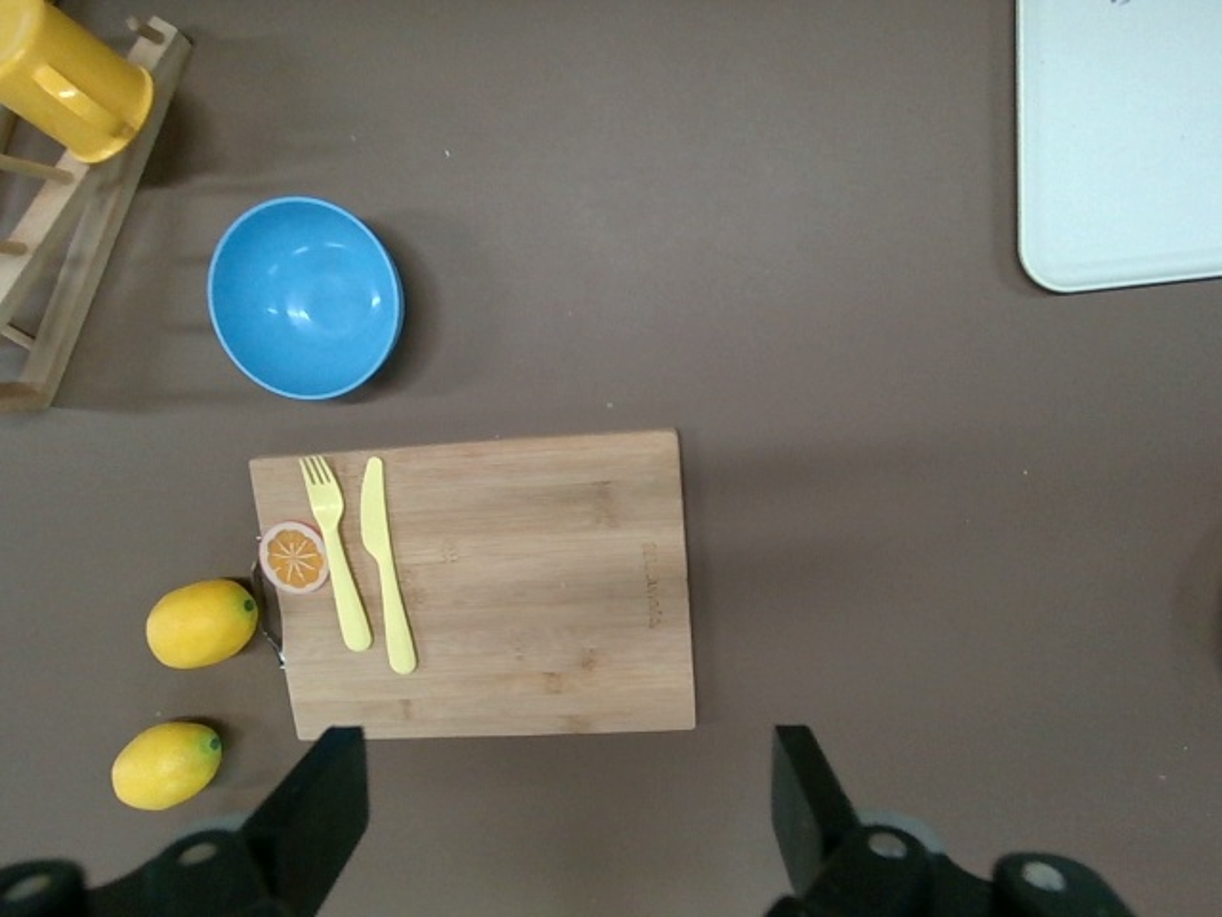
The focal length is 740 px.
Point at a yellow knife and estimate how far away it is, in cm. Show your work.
Position in the image: (375, 526)
Opposite edges: (366, 468), (402, 673)
Span in the image = √((402 − 366)² + (673 − 468)²) = 208 px
Physical span ≈ 16.6 cm
Depth = focal length × physical span / span in the image = 740 × 16.6 / 208 = 59.1 cm
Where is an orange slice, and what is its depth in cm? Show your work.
Position in the image: (291, 549)
Opposite edges: (294, 522), (294, 593)
Span in the image = 593 − 522 = 71 px
Physical span ≈ 5.7 cm
Depth = focal length × physical span / span in the image = 740 × 5.7 / 71 = 59.4 cm
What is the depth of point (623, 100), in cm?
51.1
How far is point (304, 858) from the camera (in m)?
0.123
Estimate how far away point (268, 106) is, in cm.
53.0
